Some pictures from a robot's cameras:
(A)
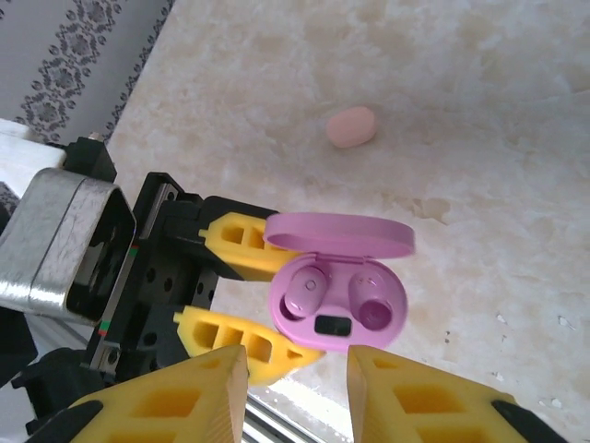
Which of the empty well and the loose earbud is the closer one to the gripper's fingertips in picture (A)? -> the empty well
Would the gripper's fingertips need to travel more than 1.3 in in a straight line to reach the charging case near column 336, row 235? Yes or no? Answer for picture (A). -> yes
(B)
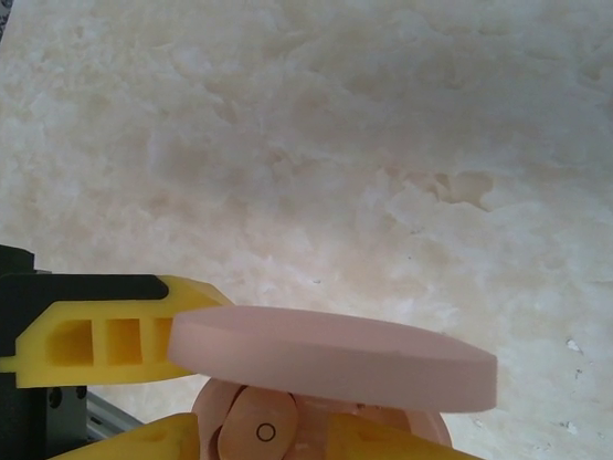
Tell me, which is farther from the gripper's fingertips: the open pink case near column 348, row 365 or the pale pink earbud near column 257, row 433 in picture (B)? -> the open pink case
